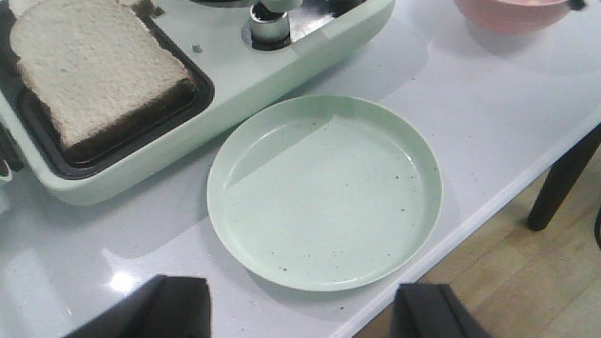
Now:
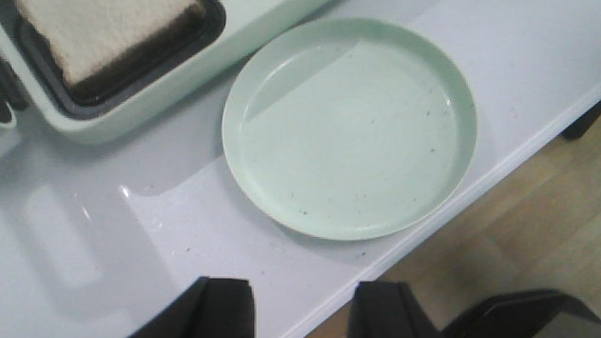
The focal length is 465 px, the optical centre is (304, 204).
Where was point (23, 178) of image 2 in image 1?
[6, 242]
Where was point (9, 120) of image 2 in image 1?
[6, 175]
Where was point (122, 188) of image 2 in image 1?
[106, 250]
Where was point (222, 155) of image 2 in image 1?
[206, 216]
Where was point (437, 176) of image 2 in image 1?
[410, 232]
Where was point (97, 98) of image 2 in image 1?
[90, 160]
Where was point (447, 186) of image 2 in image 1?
[419, 240]
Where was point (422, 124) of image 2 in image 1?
[393, 187]
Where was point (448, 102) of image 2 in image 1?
[414, 167]
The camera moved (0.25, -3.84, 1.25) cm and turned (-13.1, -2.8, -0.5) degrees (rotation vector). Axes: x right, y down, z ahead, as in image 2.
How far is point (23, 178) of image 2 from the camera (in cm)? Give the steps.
Match in image 1: (6, 242)
Lens distortion: small
Corrected for the turn = (6, 242) rotated by (13.1, 2.8, 0.5) degrees = (35, 133)
Shift in y = 133 - 178 = -45 px
Pixels from centre = 133 - 204 = -71 px
Depth = (focal length * move down - pixels from centre * move ahead) / shift = (465 * (-3.84) - (-71) * 1.25) / (-45) = (-1785.6 - (-88.75)) / (-45) = -1696.85 / (-45) = 37.7 cm
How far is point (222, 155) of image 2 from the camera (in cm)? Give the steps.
Match in image 1: (206, 216)
Lens distortion: small
Corrected for the turn = (206, 216) rotated by (13.1, 2.8, 0.5) degrees = (228, 108)
Shift in y = 108 - 155 = -47 px
Pixels from centre = 108 - 204 = -96 px
Depth = (focal length * move down - pixels from centre * move ahead) / shift = (465 * (-3.84) - (-96) * 1.25) / (-47) = (-1785.6 - (-120)) / (-47) = -1665.6 / (-47) = 35.4 cm
